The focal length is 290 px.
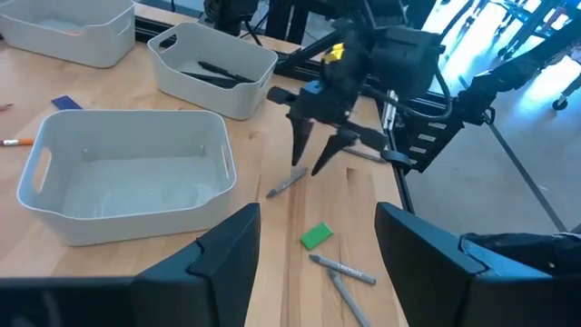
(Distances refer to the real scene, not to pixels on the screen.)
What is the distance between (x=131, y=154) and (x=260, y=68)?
0.293 metres

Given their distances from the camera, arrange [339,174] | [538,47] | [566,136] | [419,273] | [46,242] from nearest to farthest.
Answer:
[419,273], [46,242], [339,174], [538,47], [566,136]

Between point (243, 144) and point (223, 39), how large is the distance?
0.746 feet

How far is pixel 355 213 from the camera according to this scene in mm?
438

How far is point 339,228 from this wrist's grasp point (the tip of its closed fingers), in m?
0.317

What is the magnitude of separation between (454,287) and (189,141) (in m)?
0.401

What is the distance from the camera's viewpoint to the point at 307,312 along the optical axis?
32.5cm

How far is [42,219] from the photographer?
0.268 m

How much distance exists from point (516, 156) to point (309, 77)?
105.13 inches

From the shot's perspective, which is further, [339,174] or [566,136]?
[566,136]

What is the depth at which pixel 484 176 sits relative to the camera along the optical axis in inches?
87.23

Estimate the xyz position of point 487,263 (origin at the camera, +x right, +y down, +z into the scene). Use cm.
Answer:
(4.1, 2.1, 6.2)

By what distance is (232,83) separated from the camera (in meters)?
0.577

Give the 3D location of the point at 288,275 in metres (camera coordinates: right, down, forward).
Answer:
(-0.005, 0.130, 0.349)

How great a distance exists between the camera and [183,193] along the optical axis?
388 mm

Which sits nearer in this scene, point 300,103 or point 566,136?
point 300,103

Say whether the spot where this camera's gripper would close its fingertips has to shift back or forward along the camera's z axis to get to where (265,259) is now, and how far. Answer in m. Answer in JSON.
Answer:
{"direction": "forward", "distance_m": 0.246}

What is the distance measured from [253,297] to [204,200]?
140mm

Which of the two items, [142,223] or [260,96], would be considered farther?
[260,96]

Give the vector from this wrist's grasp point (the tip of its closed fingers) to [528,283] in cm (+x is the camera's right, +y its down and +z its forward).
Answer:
(2.7, -0.1, -6.4)

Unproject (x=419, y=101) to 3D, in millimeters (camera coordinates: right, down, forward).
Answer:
(306, -157, 705)

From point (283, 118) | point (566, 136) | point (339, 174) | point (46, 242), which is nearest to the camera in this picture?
point (46, 242)

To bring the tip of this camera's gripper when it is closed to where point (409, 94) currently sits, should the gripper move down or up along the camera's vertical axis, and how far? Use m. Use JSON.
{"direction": "up", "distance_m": 0.101}

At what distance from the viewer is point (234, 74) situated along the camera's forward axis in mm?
596

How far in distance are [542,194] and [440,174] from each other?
0.887 metres

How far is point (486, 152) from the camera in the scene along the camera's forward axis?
8.069 feet

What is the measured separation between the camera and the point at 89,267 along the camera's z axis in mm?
303
